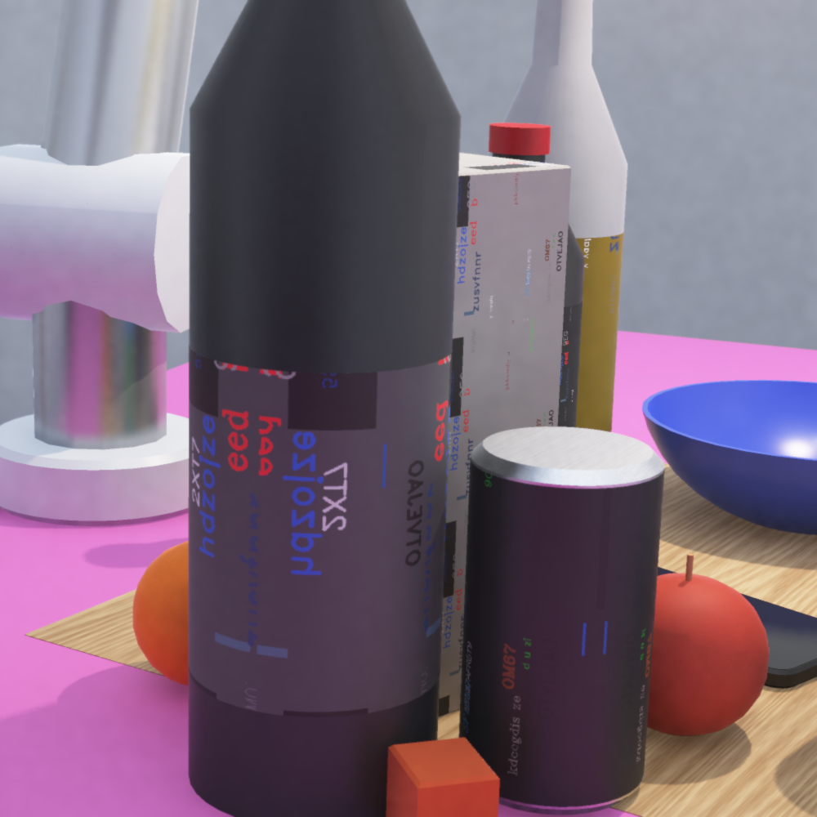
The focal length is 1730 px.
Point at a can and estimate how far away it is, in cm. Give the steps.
Position in the image: (560, 613)
Edge pixels: (464, 615), (653, 626)
Size in the image = sqrt((653 - 464)**2 + (626 - 615)**2) = 189 px
Physical size ~ 6.4 cm
Distance from the camera = focal length * physical size / size in the image = 1730 * 6.4 / 189 = 58.6 cm
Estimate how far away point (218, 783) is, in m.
0.583
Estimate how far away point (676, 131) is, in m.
3.212
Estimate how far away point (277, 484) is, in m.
0.548
